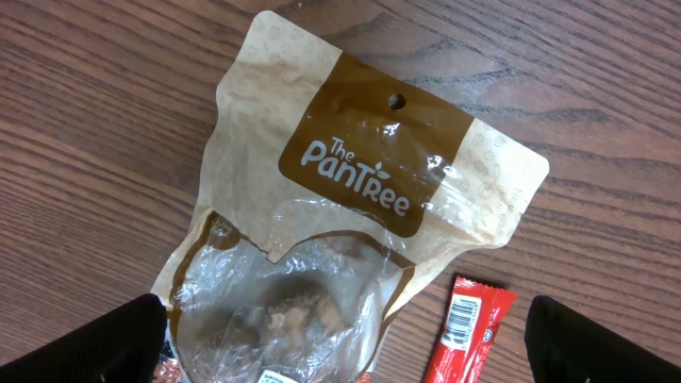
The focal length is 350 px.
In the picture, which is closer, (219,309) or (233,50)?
(233,50)

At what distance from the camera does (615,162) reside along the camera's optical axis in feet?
0.564

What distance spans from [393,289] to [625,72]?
155mm

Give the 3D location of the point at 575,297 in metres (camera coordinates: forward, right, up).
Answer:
(0.194, 0.133, -0.060)

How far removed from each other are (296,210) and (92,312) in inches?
6.32

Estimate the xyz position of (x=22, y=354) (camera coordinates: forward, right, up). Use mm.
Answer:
(226, -210, -107)

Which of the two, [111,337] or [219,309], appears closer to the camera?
[111,337]

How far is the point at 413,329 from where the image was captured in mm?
206

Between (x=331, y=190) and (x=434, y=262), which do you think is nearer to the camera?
(x=331, y=190)

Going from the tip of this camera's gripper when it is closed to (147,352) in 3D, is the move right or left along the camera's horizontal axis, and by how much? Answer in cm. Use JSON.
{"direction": "left", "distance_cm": 4.4}

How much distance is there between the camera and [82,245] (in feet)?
0.659

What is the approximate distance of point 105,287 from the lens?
0.208 meters

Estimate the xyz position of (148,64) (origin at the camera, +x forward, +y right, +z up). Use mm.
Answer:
(170, -96, 64)

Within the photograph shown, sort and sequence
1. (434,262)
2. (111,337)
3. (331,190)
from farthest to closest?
(434,262) > (331,190) > (111,337)

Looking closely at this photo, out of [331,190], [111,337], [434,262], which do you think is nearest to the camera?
[111,337]

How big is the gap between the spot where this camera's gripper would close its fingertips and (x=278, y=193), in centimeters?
7.6

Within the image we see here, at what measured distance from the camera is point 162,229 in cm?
19.5

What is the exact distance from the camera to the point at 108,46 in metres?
0.169

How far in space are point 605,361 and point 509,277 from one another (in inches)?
5.48

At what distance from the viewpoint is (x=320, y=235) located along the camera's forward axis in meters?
0.167

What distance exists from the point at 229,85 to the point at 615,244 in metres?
0.216

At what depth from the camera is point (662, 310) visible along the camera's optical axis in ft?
0.636

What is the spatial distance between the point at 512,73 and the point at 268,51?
0.116m

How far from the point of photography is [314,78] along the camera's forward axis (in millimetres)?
160

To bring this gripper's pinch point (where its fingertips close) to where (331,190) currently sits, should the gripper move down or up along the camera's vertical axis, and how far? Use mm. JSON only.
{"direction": "up", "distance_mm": 34}

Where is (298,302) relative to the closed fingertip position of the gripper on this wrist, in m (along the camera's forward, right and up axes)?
(0.085, -0.021, -0.024)

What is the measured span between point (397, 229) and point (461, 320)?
78 millimetres
